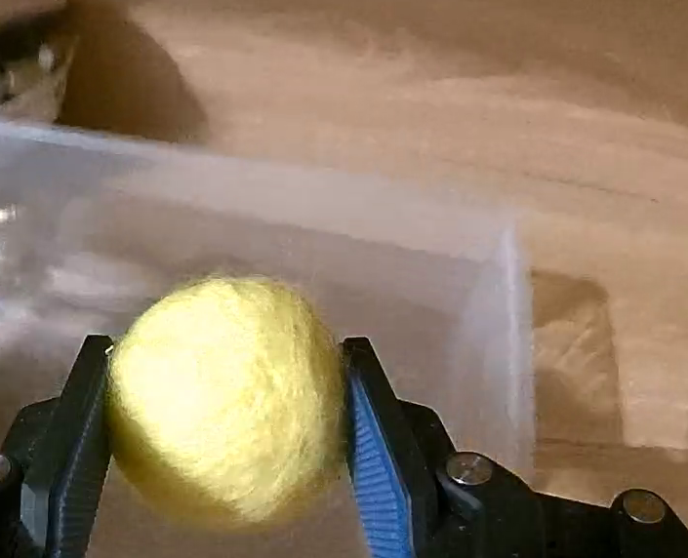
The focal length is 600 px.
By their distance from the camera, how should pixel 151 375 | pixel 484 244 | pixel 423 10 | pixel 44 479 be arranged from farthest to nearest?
pixel 423 10 → pixel 484 244 → pixel 151 375 → pixel 44 479

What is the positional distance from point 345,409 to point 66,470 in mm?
51

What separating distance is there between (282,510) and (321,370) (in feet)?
0.083

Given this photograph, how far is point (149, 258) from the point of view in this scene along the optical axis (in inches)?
8.72

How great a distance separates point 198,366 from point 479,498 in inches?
1.96

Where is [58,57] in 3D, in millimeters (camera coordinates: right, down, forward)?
(-139, -109, 257)

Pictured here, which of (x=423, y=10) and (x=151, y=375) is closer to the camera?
(x=151, y=375)

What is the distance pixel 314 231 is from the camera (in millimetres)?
202

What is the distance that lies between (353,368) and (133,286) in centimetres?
14.1

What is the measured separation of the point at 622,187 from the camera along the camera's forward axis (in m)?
0.318

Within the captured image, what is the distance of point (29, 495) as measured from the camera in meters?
0.065

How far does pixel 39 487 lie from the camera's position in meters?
0.067

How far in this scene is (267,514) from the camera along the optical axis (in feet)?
0.312

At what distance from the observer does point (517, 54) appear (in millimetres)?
275

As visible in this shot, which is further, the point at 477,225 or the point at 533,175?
the point at 533,175

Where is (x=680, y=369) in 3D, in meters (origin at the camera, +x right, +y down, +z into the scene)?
(0.143, 0.041, 0.224)

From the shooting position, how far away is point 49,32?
0.257 metres

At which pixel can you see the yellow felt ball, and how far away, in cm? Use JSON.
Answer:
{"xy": [230, 403], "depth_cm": 9.5}
